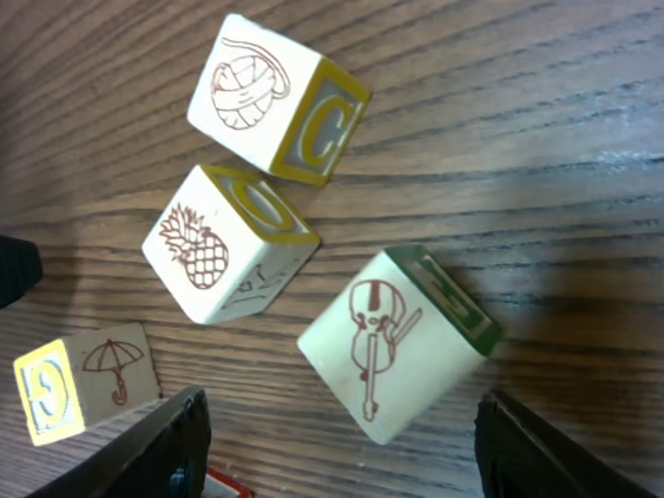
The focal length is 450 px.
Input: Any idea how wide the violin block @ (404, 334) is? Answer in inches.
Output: 1.5in
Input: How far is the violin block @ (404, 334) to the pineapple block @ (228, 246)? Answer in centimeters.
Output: 4.7cm
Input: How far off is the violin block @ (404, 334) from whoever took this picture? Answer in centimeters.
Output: 9.0cm
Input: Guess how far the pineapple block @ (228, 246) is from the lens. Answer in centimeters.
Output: 10.9cm
